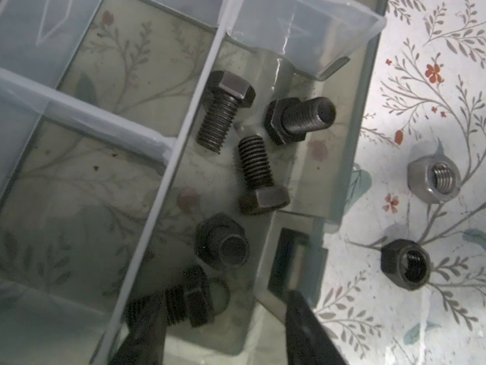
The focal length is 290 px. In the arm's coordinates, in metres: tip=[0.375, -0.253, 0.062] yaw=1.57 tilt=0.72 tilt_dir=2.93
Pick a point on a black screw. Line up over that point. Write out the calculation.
Black screw: pixel (187, 303)
Spot straight below the gripper: (211, 292)
Gap right in the image ≈ -0.009 m
Gap up in the image ≈ -0.003 m
Image right, in the arm's axes = (cos(yaw), sin(yaw)) = (cos(1.57), sin(1.57)) = (0.001, 1.000)
Image up, in the arm's axes = (-sin(yaw), cos(yaw)) = (-1.000, 0.001)
Move = gap right × image right + gap up × image up = -0.009 × (0.001, 1.000) + (-0.003) × (-1.000, 0.001) = (0.003, -0.009) m
Goal = tip + move = (0.375, -0.253) + (0.003, -0.009) = (0.378, -0.262) m
Distance to move = √(0.003² + (-0.009)²) = 0.009 m
Lined up already (within 0.02 m)? 0.009 < 0.02, so yes
